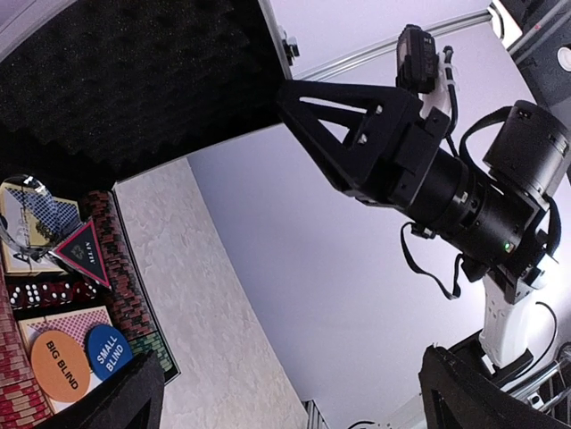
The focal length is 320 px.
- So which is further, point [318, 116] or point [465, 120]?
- Point [465, 120].
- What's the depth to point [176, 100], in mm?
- About 211 millimetres.
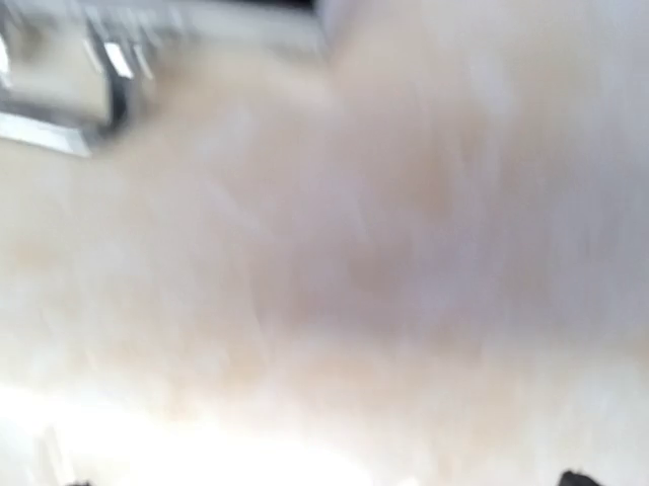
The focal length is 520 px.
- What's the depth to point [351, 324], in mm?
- About 163 millimetres.
